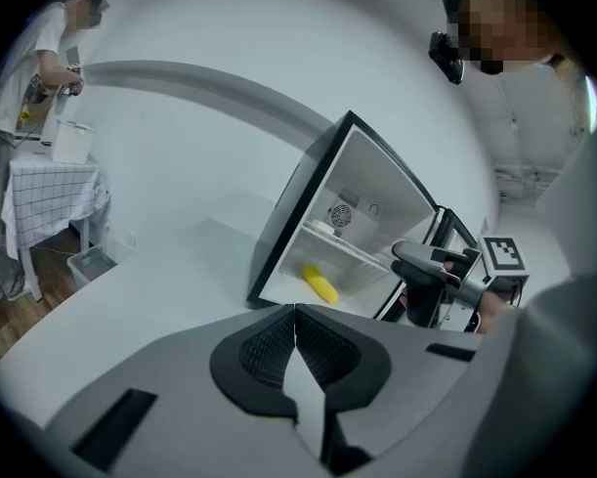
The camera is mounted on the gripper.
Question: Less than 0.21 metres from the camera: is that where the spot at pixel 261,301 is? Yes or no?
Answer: No.

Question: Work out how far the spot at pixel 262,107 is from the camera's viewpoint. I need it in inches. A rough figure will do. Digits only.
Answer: 25

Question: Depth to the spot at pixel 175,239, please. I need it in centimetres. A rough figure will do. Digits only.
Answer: 40

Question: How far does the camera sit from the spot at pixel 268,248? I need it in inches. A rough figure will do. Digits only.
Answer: 13

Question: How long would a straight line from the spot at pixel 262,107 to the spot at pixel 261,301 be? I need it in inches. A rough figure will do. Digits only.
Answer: 37

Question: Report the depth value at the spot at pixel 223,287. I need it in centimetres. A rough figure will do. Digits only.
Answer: 35

